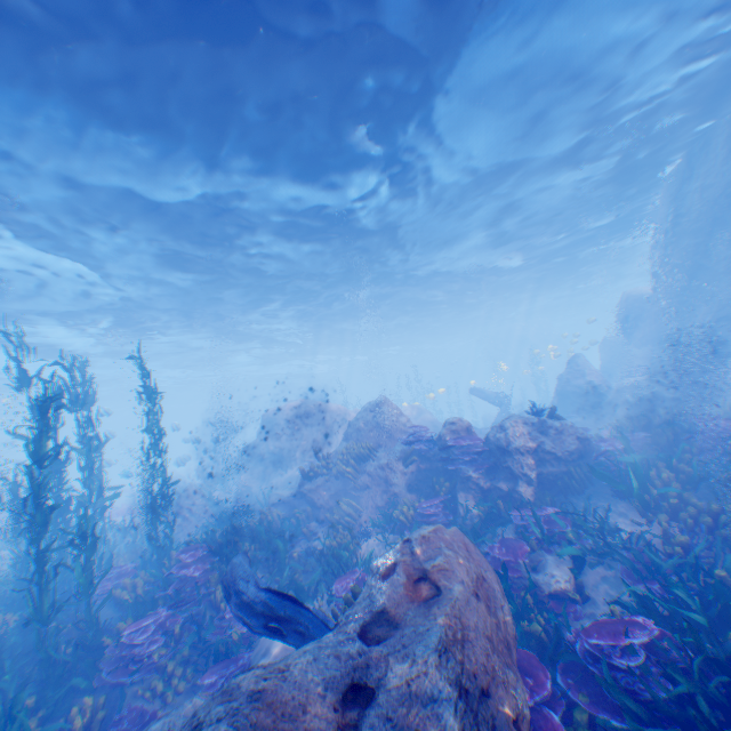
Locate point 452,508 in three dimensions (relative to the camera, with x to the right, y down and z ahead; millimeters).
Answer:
(2574, 4222, 10766)

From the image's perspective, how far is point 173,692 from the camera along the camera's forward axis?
7086 mm

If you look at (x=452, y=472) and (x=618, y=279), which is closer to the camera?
(x=452, y=472)

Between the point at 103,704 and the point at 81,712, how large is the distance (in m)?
0.32

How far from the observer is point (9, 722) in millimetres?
5730

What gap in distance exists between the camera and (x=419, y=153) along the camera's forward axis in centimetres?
1294

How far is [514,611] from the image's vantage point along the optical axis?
6.66 metres

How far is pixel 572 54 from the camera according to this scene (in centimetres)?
1002

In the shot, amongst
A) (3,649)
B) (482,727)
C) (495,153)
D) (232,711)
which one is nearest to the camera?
(232,711)

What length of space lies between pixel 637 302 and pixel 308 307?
2164cm

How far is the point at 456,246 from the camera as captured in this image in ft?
71.3

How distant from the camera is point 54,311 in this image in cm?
2052

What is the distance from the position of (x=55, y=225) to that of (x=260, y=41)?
34.1 ft

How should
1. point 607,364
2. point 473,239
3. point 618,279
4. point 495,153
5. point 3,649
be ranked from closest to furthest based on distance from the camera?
point 3,649 < point 495,153 < point 473,239 < point 607,364 < point 618,279

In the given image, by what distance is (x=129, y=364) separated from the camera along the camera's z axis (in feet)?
120

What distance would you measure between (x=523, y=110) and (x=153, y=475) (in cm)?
1627

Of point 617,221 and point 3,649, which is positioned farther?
point 617,221

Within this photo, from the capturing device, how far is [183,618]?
8.10 m

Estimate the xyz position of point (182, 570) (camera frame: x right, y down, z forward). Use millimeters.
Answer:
(-4381, 4899, 8734)

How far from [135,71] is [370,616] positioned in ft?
38.7

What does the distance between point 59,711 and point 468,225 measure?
21.7 metres

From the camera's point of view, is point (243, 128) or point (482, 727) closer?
point (482, 727)

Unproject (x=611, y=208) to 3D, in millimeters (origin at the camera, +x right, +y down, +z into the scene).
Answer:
(13774, -8788, 20453)
